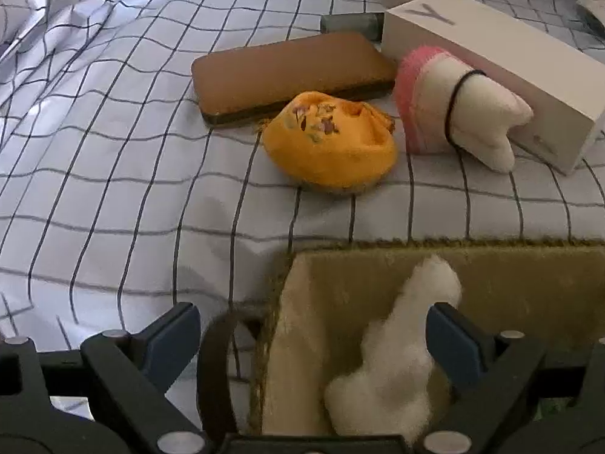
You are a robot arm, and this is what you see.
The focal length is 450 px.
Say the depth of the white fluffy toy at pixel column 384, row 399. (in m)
0.208 m
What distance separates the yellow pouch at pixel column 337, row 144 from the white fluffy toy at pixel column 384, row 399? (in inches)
5.3 in
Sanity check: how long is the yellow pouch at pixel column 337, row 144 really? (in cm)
7.8 cm
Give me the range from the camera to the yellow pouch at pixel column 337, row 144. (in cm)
24.0 cm
